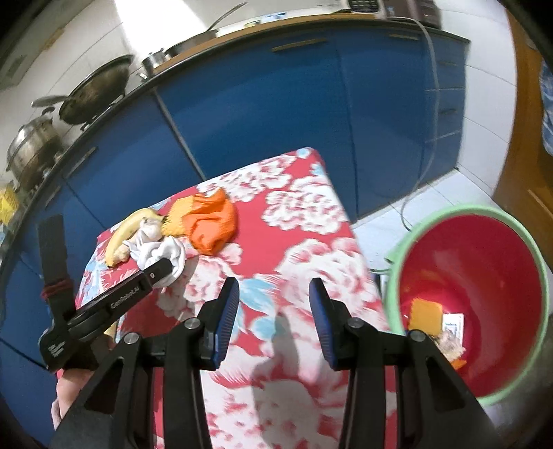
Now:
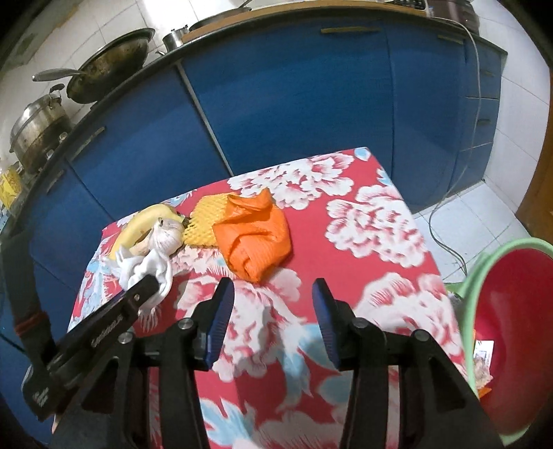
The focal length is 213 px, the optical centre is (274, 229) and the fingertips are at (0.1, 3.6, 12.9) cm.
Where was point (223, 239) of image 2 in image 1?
[187, 225]
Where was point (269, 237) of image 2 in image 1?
[220, 221]
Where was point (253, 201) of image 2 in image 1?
[211, 197]
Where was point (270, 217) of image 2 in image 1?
[223, 208]
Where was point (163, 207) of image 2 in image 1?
[148, 210]
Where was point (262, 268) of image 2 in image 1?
[212, 242]
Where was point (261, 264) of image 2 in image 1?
[211, 238]
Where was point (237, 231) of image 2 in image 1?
[196, 218]
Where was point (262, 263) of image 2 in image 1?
[212, 238]
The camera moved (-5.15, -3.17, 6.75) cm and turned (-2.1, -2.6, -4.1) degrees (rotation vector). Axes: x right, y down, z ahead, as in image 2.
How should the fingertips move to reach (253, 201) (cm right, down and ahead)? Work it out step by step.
Same point in image 1: (211, 197)
Lens distortion: too large to triangulate
Depth by eye ≈ 22.2 cm
Right of the camera = (x - centre x) · depth / focal length = (253 - 274) · 22.2 / 213 = -2.2 cm
Down from the camera = (y - centre y) · depth / focal length = (201 - 229) · 22.2 / 213 = -2.9 cm
From the fingertips = (right, down, depth) - fingertips = (-2.2, -2.9, 22.2) - (0.1, 3.6, 12.9) = (-2.3, -6.5, 9.3) cm
If I closed now, would that point be between the fingertips? no
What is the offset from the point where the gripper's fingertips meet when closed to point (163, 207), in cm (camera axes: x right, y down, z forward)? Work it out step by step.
Same point in image 1: (148, 210)
Lens distortion: too large to triangulate
Depth by eye ≈ 29.0 cm
Right of the camera ≈ -16.9 cm
Down from the camera ≈ -3.3 cm
From the fingertips = (right, down, depth) - fingertips = (-16.9, -3.3, 29.0) - (0.1, 3.6, 12.9) = (-17.0, -6.9, 16.1) cm
If I closed now, would that point be between the fingertips? no
